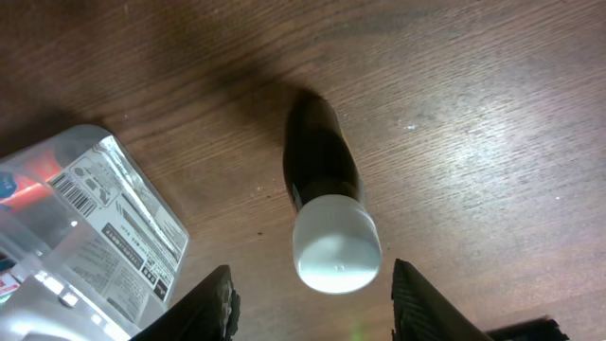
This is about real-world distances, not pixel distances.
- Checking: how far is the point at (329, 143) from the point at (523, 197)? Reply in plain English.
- roughly 17.9 cm
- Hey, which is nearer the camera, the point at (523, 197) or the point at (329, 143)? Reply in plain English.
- The nearer one is the point at (329, 143).
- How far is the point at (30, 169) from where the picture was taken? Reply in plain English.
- Close to 13.3 cm.
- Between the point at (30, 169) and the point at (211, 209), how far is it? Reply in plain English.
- About 11.1 cm, straight-line.
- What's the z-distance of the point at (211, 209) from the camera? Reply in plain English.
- Looks like 22.6 cm.
